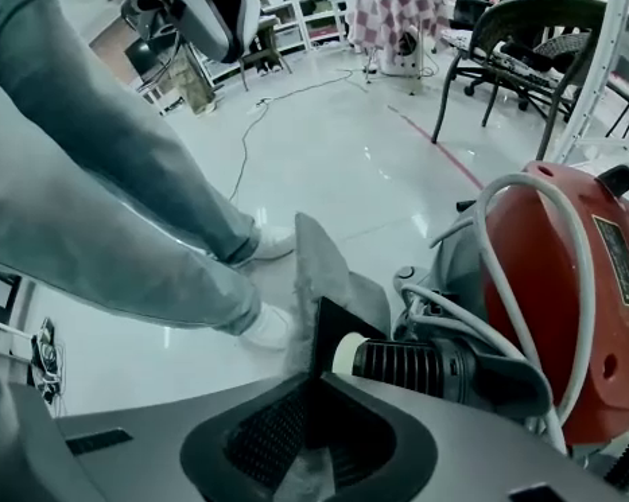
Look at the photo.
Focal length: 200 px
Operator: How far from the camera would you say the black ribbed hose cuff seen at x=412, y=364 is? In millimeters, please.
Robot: 101 mm.
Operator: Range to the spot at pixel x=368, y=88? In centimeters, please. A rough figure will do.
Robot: 117 cm.
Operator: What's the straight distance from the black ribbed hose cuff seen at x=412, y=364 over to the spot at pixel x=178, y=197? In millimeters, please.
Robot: 456 mm.
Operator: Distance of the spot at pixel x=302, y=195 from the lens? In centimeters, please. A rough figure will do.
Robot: 76 cm.
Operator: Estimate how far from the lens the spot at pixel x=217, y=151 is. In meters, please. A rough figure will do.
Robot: 1.15 m.
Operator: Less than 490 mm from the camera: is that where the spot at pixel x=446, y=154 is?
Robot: No.
